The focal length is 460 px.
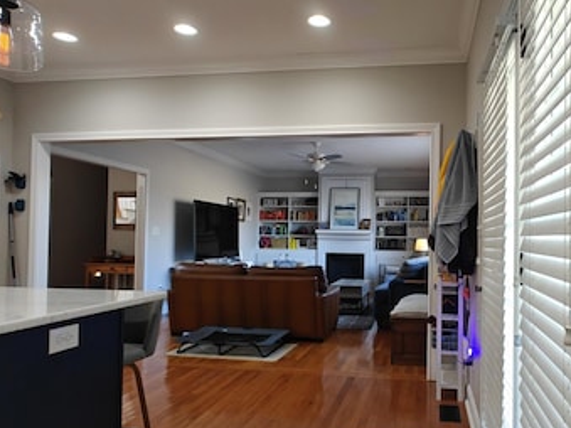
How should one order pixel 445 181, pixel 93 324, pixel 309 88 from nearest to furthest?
pixel 93 324
pixel 445 181
pixel 309 88

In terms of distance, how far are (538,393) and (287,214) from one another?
8.68 meters

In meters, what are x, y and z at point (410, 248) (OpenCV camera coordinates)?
(2.47, 0.68, 8.63)

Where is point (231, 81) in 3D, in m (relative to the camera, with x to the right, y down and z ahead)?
(-0.43, -1.15, 4.21)

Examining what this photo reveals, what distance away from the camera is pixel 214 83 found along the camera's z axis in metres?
4.25

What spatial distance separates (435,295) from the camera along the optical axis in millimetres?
3266

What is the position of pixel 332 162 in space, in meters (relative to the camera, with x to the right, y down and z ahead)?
(0.93, -0.94, 8.46)

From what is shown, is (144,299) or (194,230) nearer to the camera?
(144,299)

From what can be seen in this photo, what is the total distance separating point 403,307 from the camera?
4.09m

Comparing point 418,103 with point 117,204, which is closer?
point 418,103

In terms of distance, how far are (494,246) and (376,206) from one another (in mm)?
7114

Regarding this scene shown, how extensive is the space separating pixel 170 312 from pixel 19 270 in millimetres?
1447

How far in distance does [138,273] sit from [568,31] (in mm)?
5940

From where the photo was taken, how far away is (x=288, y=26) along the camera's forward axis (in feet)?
11.1

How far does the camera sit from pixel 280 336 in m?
4.73

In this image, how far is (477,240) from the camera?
95.6 inches

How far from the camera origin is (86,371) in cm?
183

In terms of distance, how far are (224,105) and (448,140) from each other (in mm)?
1974

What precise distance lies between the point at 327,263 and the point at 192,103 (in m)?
5.35

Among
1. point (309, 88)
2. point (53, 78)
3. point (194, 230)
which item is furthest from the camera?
point (194, 230)

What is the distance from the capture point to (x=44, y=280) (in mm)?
4787

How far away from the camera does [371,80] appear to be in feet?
12.6

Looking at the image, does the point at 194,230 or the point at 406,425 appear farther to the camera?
the point at 194,230
